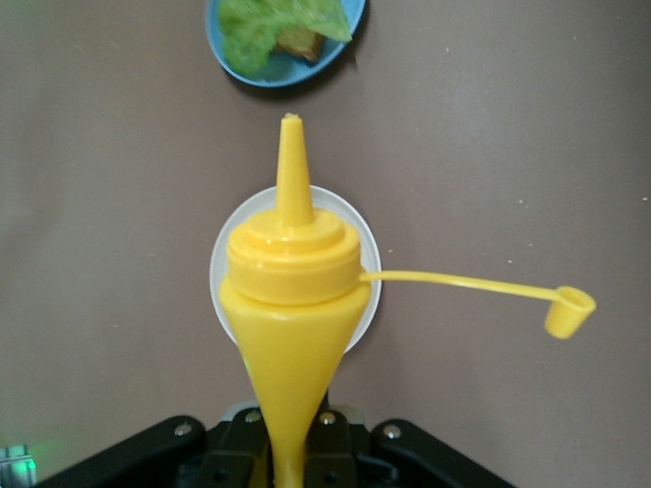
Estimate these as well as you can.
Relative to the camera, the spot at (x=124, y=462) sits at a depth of 9.7 centimeters.
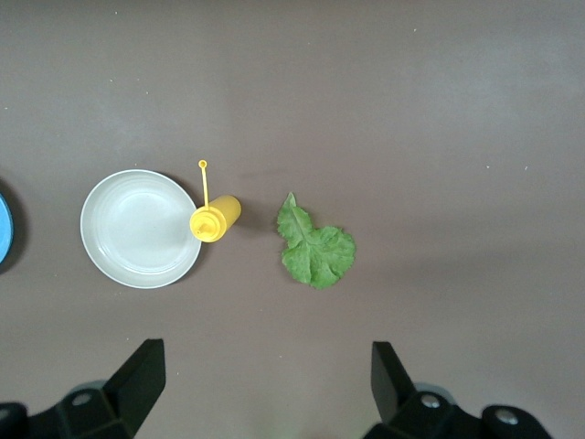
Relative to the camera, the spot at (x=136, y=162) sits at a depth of 57.5 centimeters.
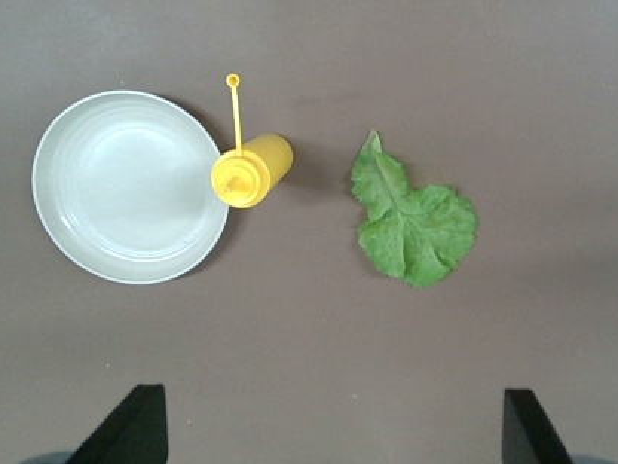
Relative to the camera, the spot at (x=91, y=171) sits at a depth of 61.6 centimeters.
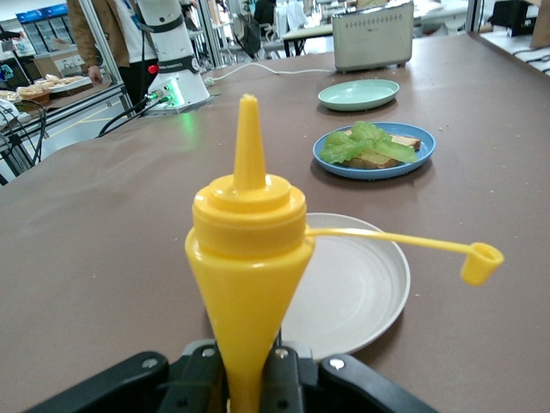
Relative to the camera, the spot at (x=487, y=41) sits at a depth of 120.6 centimeters.
